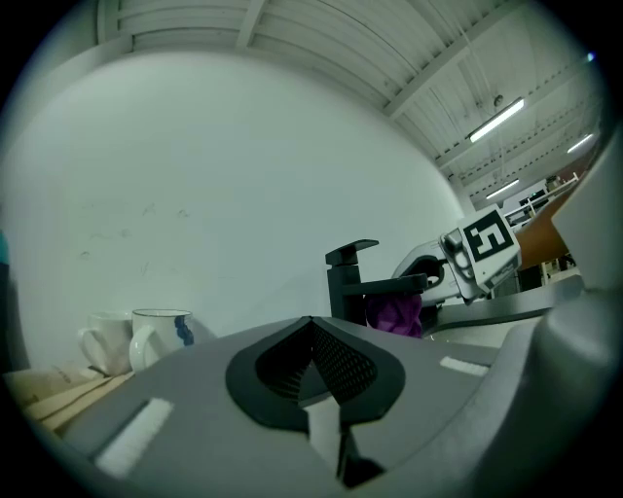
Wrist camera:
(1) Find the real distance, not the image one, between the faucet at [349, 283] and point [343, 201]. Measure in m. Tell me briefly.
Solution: It comes to 0.246 meters.
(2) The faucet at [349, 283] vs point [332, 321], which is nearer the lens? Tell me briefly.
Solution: I'd say point [332, 321].
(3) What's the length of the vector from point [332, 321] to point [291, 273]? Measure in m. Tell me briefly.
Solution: My estimate is 0.165 meters.
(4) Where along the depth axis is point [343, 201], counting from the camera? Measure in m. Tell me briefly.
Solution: About 0.385 meters from the camera.
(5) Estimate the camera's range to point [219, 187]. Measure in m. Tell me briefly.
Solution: The depth is 0.244 meters.
